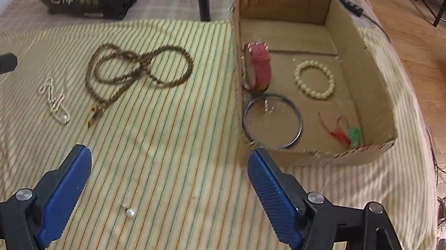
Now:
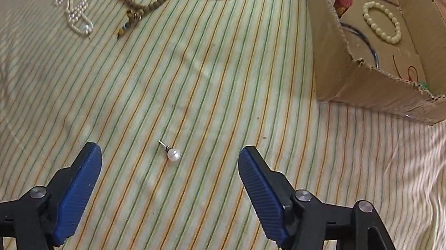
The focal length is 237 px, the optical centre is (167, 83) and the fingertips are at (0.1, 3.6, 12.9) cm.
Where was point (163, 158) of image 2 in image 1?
[124, 215]
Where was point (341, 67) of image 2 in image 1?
[243, 147]
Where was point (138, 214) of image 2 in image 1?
out of view
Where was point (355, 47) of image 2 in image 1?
[279, 113]
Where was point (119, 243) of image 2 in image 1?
out of view
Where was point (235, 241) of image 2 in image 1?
out of view
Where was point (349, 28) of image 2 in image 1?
[276, 96]
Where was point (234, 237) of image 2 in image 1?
out of view
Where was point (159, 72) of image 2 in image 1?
[119, 153]
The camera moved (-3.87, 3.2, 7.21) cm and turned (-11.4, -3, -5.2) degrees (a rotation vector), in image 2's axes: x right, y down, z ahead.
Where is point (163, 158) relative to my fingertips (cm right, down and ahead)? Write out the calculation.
In image 1: (124, 215)
Lens distortion: too large to triangulate
Depth by eye ~ 16.0 cm
Right of the camera ~ -0.3 cm
Down from the camera ~ 5.3 cm
From the fingertips = (right, down, depth) - fingertips = (-0.3, 5.3, 16.0) - (0.1, 3.6, 12.9) = (-0.4, 1.7, 3.1) cm
Would closing now pinch that exact spot? no
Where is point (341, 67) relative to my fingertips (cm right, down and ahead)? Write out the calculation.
In image 1: (243, 147)
Lens distortion: too large to triangulate
Depth by eye ~ 11.8 cm
Right of the camera ~ 10.9 cm
Down from the camera ~ -1.0 cm
From the fingertips = (right, down, depth) - fingertips = (10.9, -1.0, 11.8) - (0.1, 3.6, 12.9) = (10.8, -4.6, -1.1) cm
Would closing now pinch that exact spot? no
